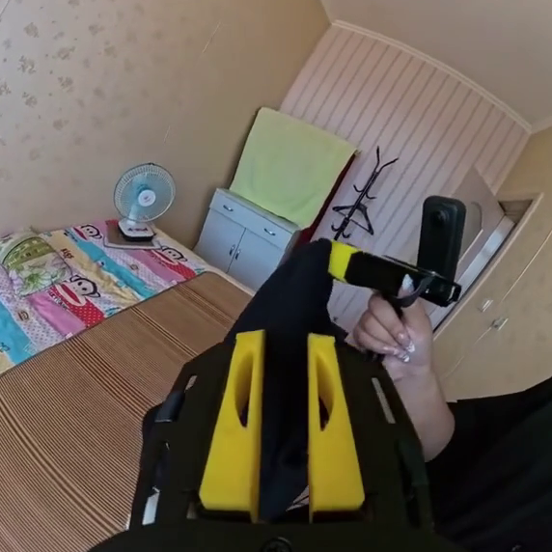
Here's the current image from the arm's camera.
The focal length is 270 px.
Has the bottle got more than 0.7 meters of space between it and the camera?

Not in view

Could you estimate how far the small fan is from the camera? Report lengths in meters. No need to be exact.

1.3

